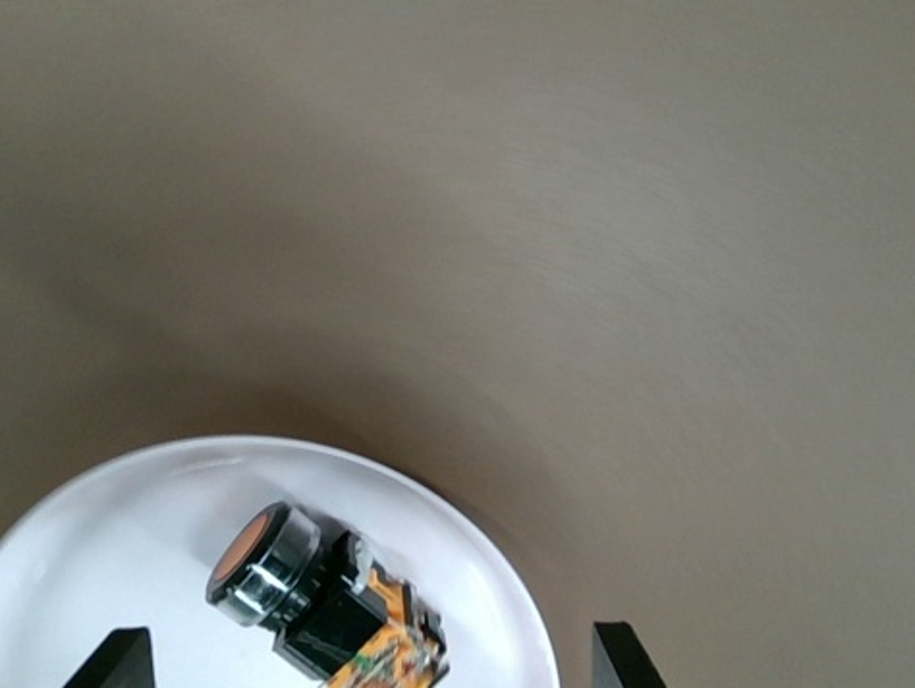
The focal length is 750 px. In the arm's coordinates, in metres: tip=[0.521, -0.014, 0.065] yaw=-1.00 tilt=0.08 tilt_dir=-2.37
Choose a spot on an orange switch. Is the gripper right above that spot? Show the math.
Orange switch: pixel (325, 617)
Going straight down, the gripper lands at: (379, 524)
Offset right in the image ≈ -0.015 m
Offset up in the image ≈ -0.016 m
Image right, in the arm's axes = (cos(yaw), sin(yaw)) = (cos(-1.00), sin(-1.00)) = (0.540, -0.841)
Image up, in the arm's axes = (-sin(yaw), cos(yaw)) = (0.841, 0.540)
Move = offset right × image right + offset up × image up = -0.015 × (0.540, -0.841) + (-0.016) × (0.841, 0.540) = (-0.022, 0.004) m
New position = tip + move = (0.521, -0.014) + (-0.022, 0.004) = (0.499, -0.010) m
Distance to move = √((-0.022)² + 0.004²) = 0.022 m
Lined up (within 0.02 m)? 0.022 ≥ 0.02, so no
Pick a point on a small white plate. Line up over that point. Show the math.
Small white plate: pixel (72, 617)
Going straight down, the gripper lands at: (379, 524)
Offset right in the image ≈ -0.096 m
Offset up in the image ≈ -0.030 m
Image right, in the arm's axes = (cos(yaw), sin(yaw)) = (cos(-1.00), sin(-1.00)) = (0.540, -0.841)
Image up, in the arm's axes = (-sin(yaw), cos(yaw)) = (0.841, 0.540)
Move = offset right × image right + offset up × image up = -0.096 × (0.540, -0.841) + (-0.030) × (0.841, 0.540) = (-0.077, 0.065) m
New position = tip + move = (0.521, -0.014) + (-0.077, 0.065) = (0.444, 0.051) m
Distance to move = √((-0.077)² + 0.065²) = 0.101 m
Lined up before moving (within 0.02 m)? 0.101 ≥ 0.02, so no
